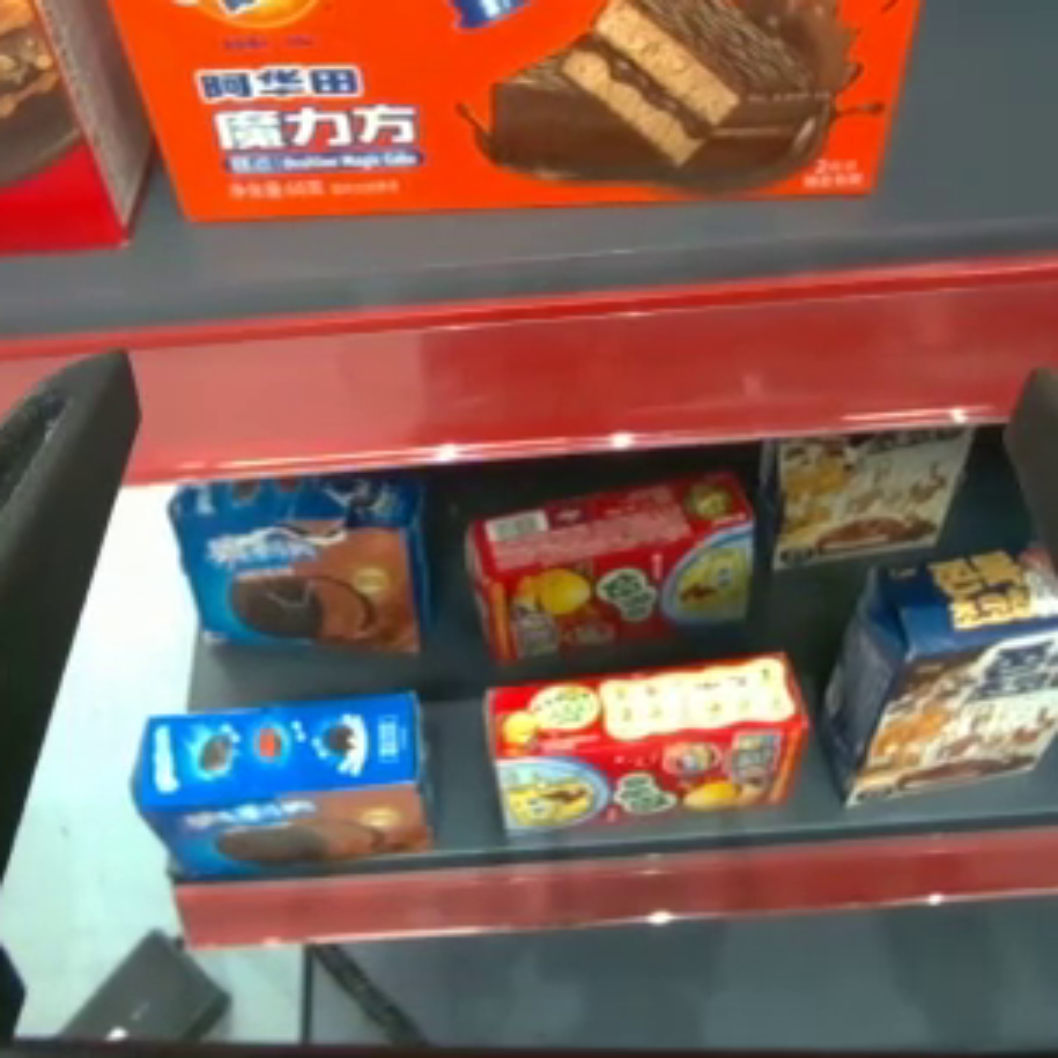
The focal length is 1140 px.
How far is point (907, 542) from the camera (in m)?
0.588
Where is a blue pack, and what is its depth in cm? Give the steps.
Position in the image: (279, 785)
Endpoints: (137, 800), (424, 774)
Size in pixels = √((424 − 137)² + (800 − 774)²) = 288 px
True size ≈ 12.3 cm
Distance = focal length × true size / size in pixels = 1140 × 12.3 / 288 = 48.7 cm
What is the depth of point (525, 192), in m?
0.249
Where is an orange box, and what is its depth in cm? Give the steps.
Position in the image: (456, 15)
Endpoints: (119, 24), (914, 24)
Size in pixels = 914 − 119 = 795 px
True size ≈ 15.5 cm
Distance = focal length × true size / size in pixels = 1140 × 15.5 / 795 = 22.2 cm
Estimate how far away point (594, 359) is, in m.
0.235
